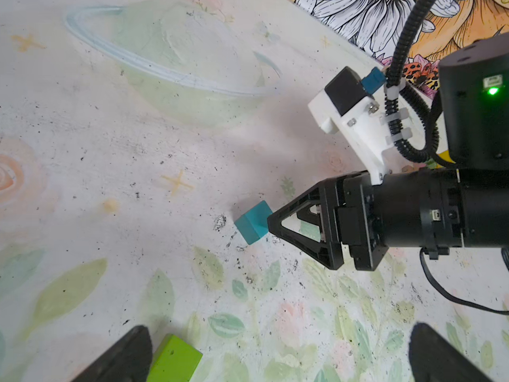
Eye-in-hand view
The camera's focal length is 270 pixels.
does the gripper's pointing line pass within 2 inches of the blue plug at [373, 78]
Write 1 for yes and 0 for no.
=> 0
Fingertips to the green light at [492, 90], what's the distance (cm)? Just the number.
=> 15.0
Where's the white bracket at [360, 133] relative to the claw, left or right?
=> right
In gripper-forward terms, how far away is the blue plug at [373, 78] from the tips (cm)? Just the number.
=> 16.1
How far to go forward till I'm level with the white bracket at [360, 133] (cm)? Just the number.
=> 14.6
